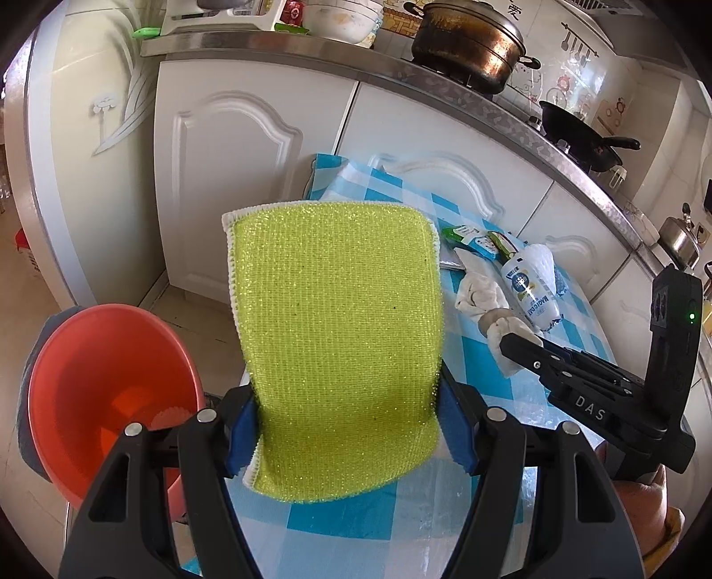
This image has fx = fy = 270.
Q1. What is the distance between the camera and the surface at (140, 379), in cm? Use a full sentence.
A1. The surface at (140, 379) is at a depth of 28.7 cm.

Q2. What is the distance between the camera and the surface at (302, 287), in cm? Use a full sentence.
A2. The surface at (302, 287) is at a depth of 9.1 cm.

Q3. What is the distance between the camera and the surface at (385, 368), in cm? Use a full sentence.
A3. The surface at (385, 368) is at a depth of 9.6 cm.

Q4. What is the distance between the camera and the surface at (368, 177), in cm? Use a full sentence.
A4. The surface at (368, 177) is at a depth of 41.3 cm.

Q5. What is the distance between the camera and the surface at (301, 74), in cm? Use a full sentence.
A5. The surface at (301, 74) is at a depth of 33.8 cm.

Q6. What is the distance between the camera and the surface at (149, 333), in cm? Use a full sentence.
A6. The surface at (149, 333) is at a depth of 23.1 cm.

